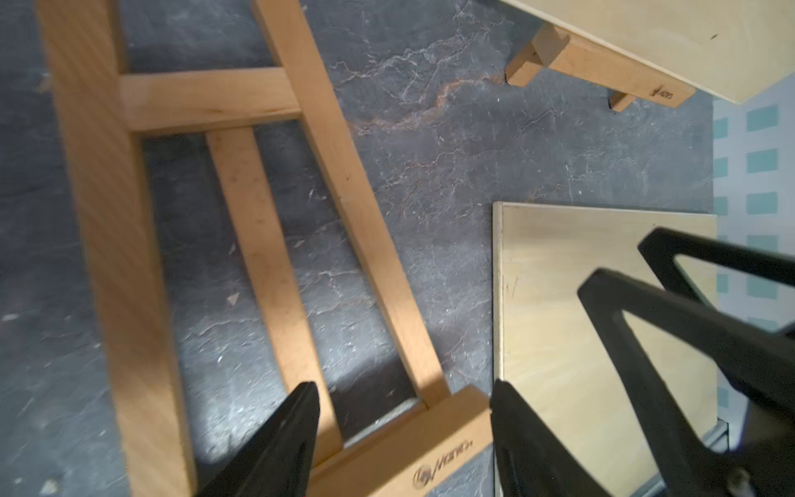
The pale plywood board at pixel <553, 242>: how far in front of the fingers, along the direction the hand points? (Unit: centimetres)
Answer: 15.2 centimeters.
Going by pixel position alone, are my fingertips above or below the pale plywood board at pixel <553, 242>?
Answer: Below.
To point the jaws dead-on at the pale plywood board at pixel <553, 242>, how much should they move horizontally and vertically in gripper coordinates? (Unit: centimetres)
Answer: 13.2 centimeters right, then 2.2 centimeters down.
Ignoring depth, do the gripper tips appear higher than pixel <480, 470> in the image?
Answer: Yes.
